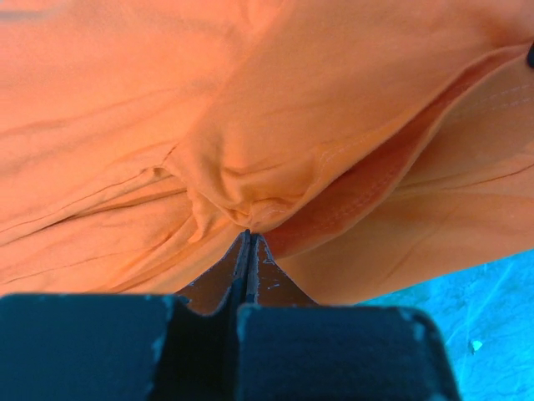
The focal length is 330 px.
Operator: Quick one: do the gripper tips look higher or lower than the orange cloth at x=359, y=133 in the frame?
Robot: The gripper tips are lower in the frame.
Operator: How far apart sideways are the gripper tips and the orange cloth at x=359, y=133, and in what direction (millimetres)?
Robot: Measured left/right from the fingertips, the orange cloth sits 50 mm right.
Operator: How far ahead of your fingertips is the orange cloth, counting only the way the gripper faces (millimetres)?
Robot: Looking down the gripper's axis, the fingertips are behind the orange cloth by 44 mm.
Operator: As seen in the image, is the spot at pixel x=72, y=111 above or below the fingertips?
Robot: The spot at pixel x=72, y=111 appears above the fingertips in the image.
